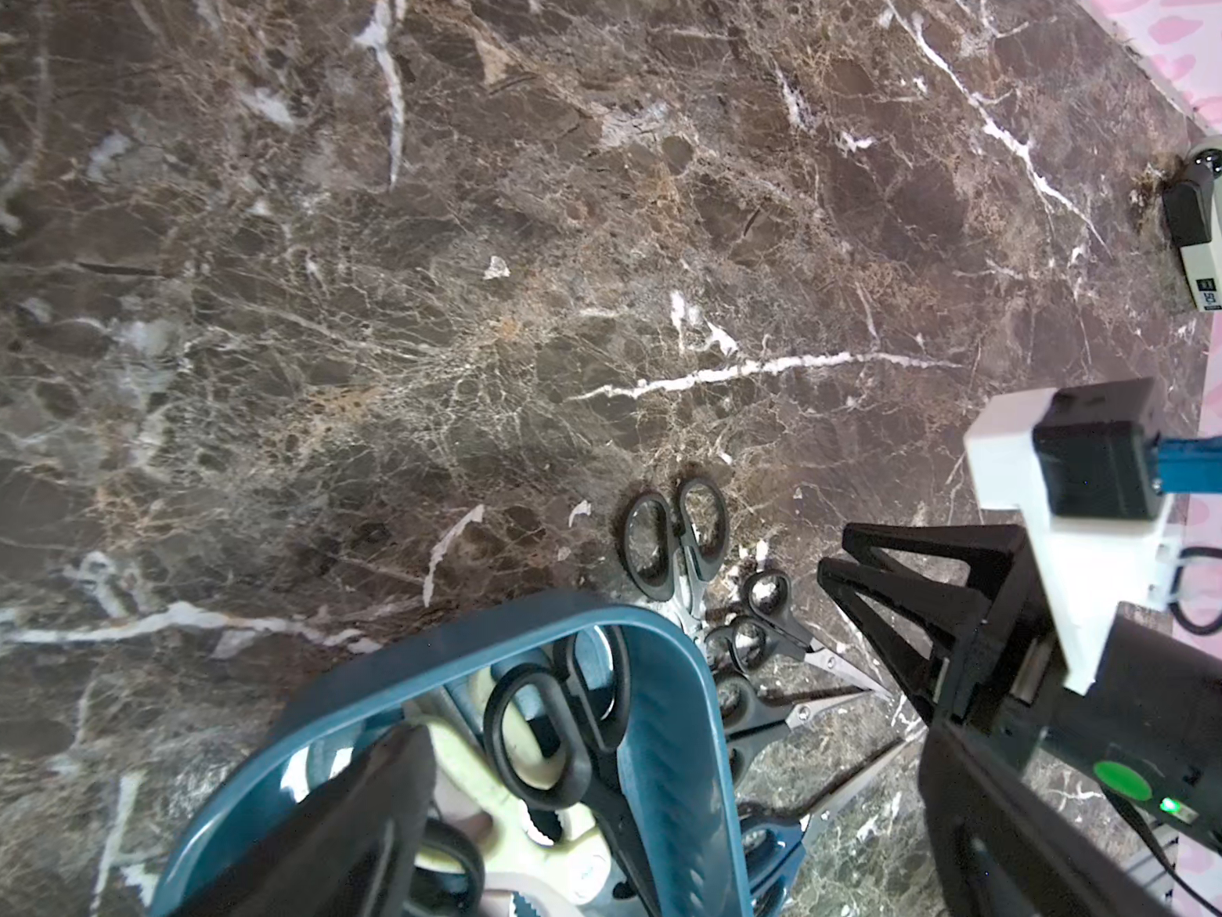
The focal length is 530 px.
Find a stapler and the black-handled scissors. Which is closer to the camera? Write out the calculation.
Stapler: pixel (1200, 196), depth ≈ 46.8 cm
Black-handled scissors: pixel (678, 539), depth ≈ 25.7 cm
Comparison: 25.7 < 46.8
Closer: black-handled scissors
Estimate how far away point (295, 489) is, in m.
0.186
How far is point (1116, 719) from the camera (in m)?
0.181
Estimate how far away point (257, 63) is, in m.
0.173
